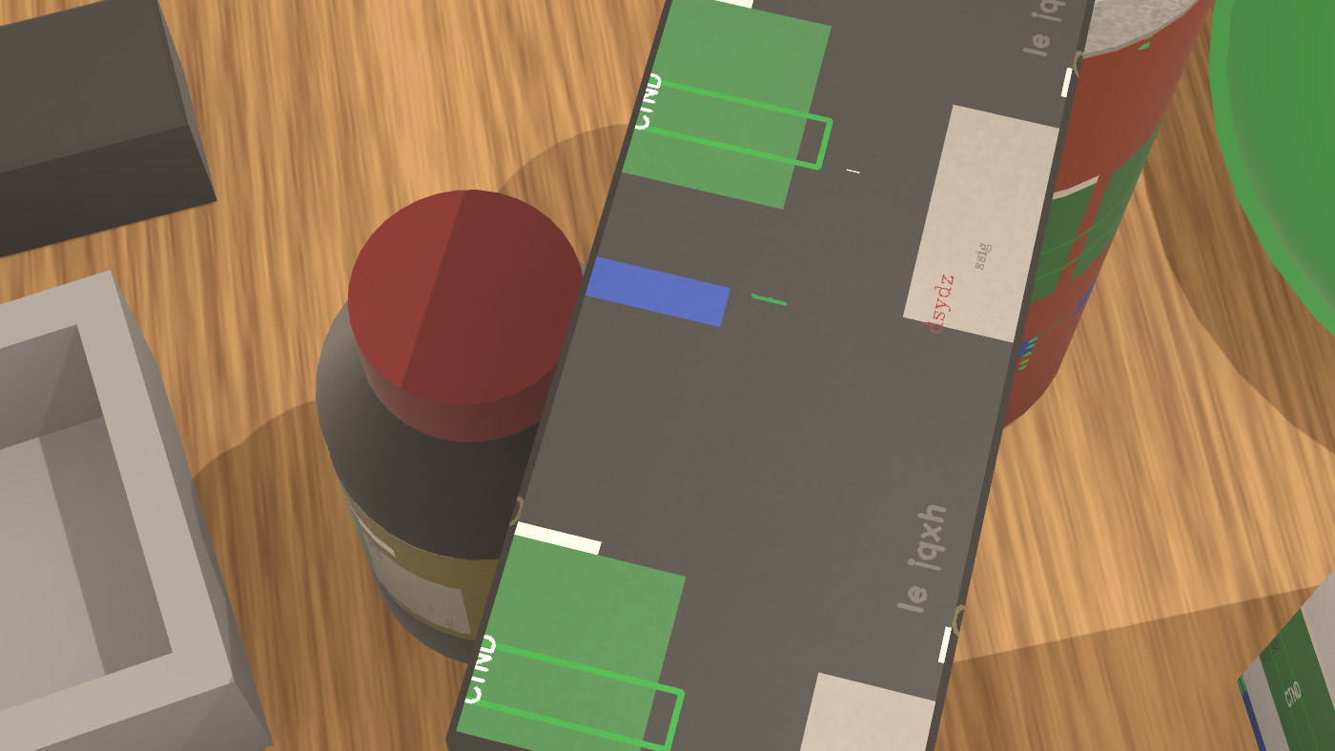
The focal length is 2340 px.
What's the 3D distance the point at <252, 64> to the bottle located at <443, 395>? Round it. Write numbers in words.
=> Fifteen centimetres
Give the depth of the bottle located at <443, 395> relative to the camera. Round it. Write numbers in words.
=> Twenty-nine centimetres
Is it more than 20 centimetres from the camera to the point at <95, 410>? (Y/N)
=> Y
